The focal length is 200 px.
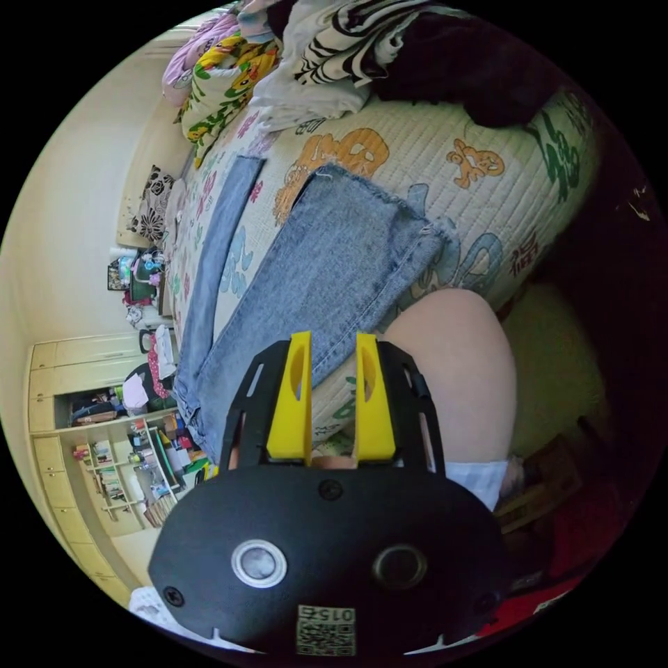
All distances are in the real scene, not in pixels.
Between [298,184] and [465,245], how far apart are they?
0.901ft

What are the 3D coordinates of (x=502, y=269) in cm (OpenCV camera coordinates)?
(17.9, -7.6, 15.6)

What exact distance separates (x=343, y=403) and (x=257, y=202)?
1.435ft

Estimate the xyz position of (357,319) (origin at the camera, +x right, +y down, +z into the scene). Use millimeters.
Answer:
(25, -24, 225)

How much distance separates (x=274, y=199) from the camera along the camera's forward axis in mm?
307

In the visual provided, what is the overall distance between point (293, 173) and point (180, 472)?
3.56 m

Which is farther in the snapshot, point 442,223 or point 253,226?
point 253,226

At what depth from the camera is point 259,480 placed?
1.79 inches

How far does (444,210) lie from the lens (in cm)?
15.9

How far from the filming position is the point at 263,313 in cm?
33.8

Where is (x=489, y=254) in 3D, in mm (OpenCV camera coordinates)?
(161, -89, 154)

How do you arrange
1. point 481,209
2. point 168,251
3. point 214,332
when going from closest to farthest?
point 481,209 → point 214,332 → point 168,251

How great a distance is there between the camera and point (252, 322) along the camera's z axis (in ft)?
1.19

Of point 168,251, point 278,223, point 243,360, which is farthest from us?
point 168,251

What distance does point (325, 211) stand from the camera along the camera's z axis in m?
0.23

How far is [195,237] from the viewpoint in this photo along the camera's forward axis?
0.66m

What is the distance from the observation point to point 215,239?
48.0cm

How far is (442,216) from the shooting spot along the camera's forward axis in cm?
16.2

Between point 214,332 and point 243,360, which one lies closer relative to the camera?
point 243,360

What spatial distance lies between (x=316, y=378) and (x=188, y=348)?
710 millimetres

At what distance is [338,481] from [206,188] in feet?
3.63

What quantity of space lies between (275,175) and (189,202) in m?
1.21

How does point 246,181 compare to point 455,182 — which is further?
point 246,181
